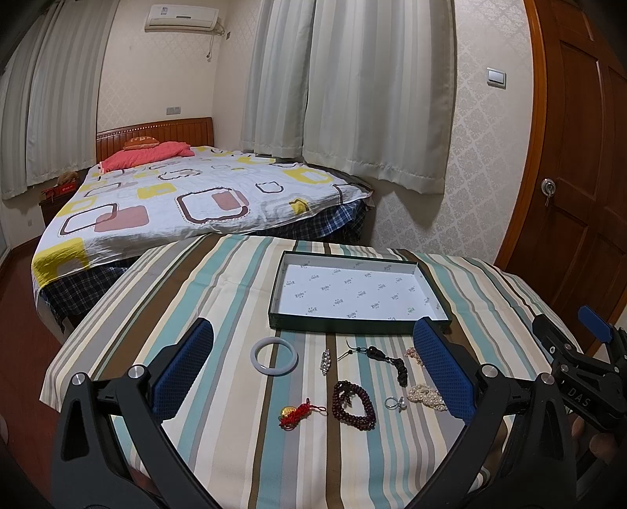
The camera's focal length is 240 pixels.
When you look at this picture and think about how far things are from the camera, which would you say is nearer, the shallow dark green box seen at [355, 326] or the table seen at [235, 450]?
The table.
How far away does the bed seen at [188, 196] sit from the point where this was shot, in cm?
80.2 cm.
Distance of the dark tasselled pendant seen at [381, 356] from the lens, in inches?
13.3 in.
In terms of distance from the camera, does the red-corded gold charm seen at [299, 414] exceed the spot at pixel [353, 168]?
No.
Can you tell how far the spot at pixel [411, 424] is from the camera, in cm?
23.9 cm.
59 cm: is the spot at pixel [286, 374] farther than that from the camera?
No.
